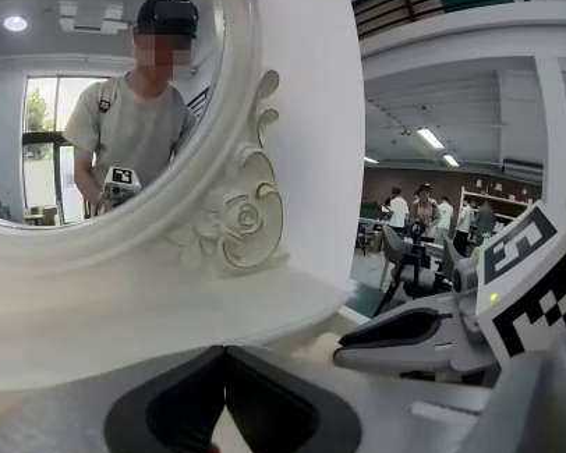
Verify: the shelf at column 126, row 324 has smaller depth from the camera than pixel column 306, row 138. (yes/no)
yes
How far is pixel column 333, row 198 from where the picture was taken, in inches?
19.6in
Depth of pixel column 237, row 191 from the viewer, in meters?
0.288m
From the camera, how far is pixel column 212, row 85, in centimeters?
24.8cm
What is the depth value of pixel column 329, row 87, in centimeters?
44.2cm
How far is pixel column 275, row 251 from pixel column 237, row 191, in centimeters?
12.6cm
